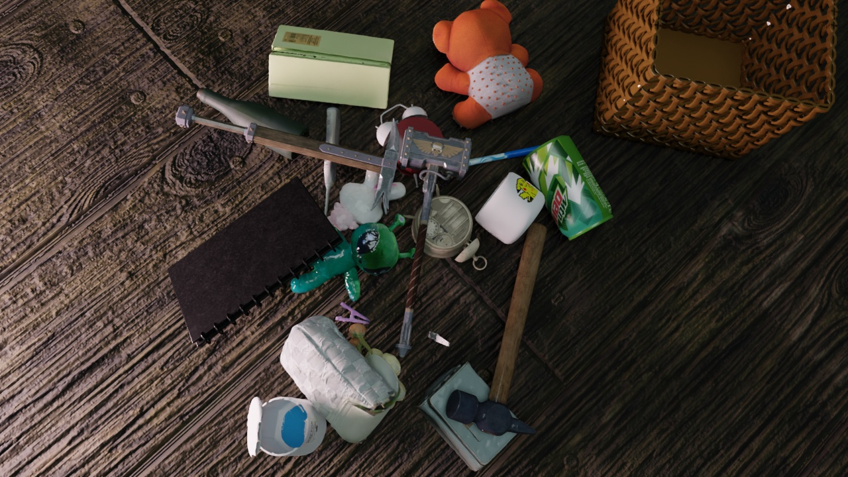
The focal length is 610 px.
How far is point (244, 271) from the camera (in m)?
0.829
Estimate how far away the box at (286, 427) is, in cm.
79.1
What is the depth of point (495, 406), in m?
0.862
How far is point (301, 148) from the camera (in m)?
0.855
